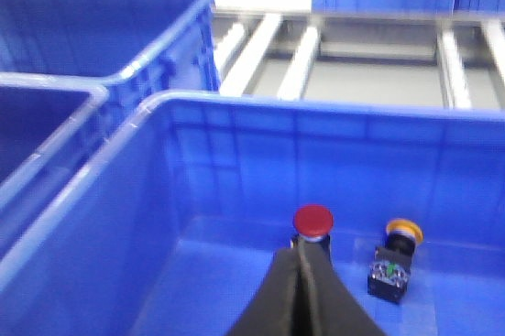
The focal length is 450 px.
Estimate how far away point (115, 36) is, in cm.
77.1
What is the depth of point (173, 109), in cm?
42.1
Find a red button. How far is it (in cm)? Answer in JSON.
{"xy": [313, 219], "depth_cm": 40.0}
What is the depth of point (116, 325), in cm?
36.7
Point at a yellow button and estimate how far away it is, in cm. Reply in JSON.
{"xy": [403, 226], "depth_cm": 43.8}
